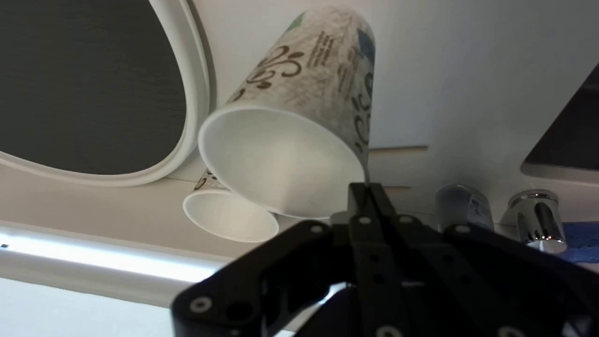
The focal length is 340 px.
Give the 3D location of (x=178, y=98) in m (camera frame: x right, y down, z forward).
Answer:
(-0.116, -0.068, 0.324)

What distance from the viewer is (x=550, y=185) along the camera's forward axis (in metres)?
0.37

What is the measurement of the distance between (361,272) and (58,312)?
534 mm

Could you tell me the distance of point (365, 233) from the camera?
0.388 ft

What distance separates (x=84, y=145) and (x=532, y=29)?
1.542 feet

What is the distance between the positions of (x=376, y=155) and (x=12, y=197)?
498 mm

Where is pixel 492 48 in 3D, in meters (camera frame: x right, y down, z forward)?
(0.145, -0.092, 0.261)

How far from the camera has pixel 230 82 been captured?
0.33m

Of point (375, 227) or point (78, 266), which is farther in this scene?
point (78, 266)

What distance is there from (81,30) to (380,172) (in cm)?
32.1

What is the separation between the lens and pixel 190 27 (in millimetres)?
271

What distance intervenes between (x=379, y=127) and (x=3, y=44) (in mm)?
363

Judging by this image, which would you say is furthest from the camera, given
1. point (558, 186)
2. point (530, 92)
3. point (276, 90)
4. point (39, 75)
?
point (558, 186)

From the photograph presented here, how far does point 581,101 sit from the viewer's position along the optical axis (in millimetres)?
385

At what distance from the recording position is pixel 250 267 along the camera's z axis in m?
0.10

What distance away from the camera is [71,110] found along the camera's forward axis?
372mm

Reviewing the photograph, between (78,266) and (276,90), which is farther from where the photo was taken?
(78,266)

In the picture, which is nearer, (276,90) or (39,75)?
(276,90)

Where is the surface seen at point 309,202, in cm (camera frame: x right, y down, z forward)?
(0.4, 2.0, 20.3)

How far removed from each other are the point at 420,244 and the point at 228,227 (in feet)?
0.81

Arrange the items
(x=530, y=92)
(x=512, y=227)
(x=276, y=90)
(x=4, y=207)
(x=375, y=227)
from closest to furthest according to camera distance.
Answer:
1. (x=375, y=227)
2. (x=276, y=90)
3. (x=530, y=92)
4. (x=512, y=227)
5. (x=4, y=207)

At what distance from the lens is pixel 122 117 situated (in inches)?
14.31

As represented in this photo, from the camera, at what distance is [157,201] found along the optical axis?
46.7cm
